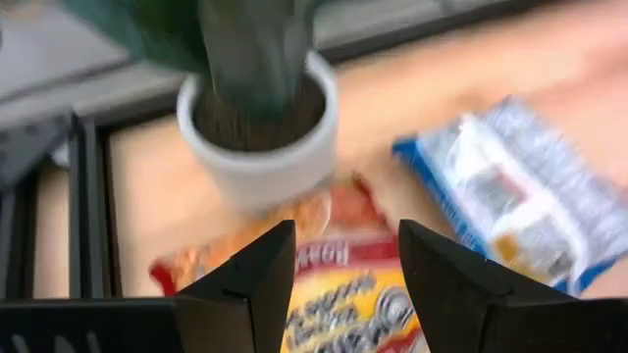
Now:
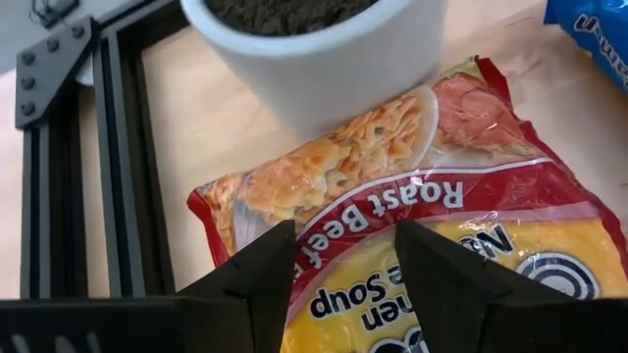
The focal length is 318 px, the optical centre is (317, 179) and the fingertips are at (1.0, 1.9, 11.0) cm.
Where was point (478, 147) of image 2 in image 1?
[353, 228]
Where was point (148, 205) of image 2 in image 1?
[108, 267]
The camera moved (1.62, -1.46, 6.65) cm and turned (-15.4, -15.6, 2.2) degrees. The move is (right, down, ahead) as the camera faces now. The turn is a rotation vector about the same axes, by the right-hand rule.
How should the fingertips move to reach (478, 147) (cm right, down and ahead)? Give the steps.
Match in image 1: (353, 228)
Lens distortion: small
Without the rotation = (353, 228) rotated by (15.4, 15.6, -2.2) degrees = (446, 139)
Parallax in x = 446 - 478 = -32 px
Pixels from centre = 446 - 317 = 129 px
Depth = (focal length × move right - pixels from centre × move ahead) / parallax = (318 × 1.62 - 129 × 6.65) / (-32) = (515.16 - 857.85) / (-32) = -342.69 / (-32) = 10.7 cm
Right of the camera = (x - centre x) × depth / focal length = (478 - 317) × 10.7 / 318 = 5.4 cm
Down from the camera = (y - centre y) × depth / focal length = (147 - 179) × 10.7 / 318 = -1.1 cm
Offset = (right, down, depth) - fingertips = (5.4, -1.1, 10.7) - (1.0, 1.9, 11.0) = (4.4, -3.0, -0.3) cm
Would closing now pinch that exact spot? no
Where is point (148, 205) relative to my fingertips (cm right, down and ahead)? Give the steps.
Match in image 1: (108, 267)
Lens distortion: small
Without the rotation = (108, 267) rotated by (15.4, 15.6, -2.2) degrees = (222, 179)
Parallax in x = 222 - 148 = 74 px
Pixels from centre = 222 - 317 = -95 px
Depth = (focal length × move right - pixels from centre × move ahead) / parallax = (318 × 1.62 - (-95) × 6.65) / 74 = (515.16 - (-631.75)) / 74 = 1146.91 / 74 = 15.5 cm
Right of the camera = (x - centre x) × depth / focal length = (148 - 317) × 15.5 / 318 = -8.2 cm
Down from the camera = (y - centre y) × depth / focal length = (205 - 179) × 15.5 / 318 = 1.3 cm
Offset = (right, down, depth) - fingertips = (-8.2, 1.3, 15.5) - (1.0, 1.9, 11.0) = (-9.2, -0.6, 4.5) cm
Would closing now pinch that exact spot? no
